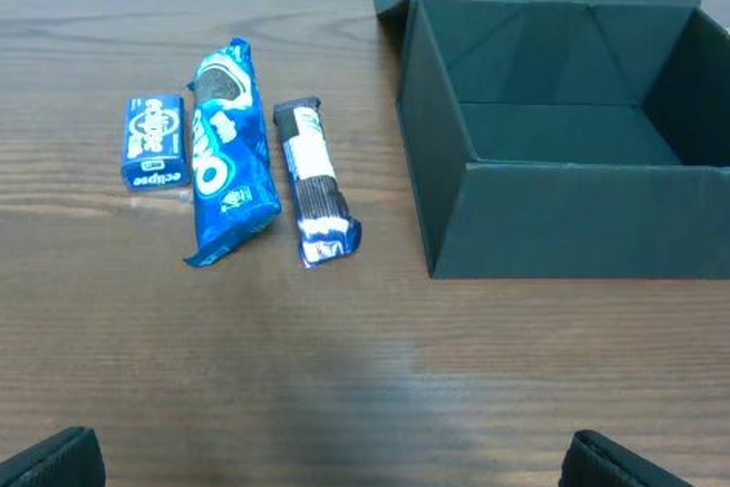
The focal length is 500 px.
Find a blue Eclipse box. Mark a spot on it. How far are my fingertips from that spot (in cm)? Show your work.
Where the fingertips would meet: pixel (324, 457), depth ≈ 9.5 cm
Blue Eclipse box: pixel (155, 160), depth ≈ 30.4 cm
Forward = object depth - fingertip depth = 30.4 - 9.5 = 20.9 cm
Right of the fingertips ≈ -10.5 cm
Down from the fingertips ≈ -10.6 cm
Total distance = sqrt(forward^2 + right^2 + down^2) = sqrt(20.9^2 + (-10.5)^2 + (-10.6)^2) = 25.7 cm
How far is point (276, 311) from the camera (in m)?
0.264
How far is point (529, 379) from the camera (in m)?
0.243
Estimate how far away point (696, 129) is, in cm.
33.4
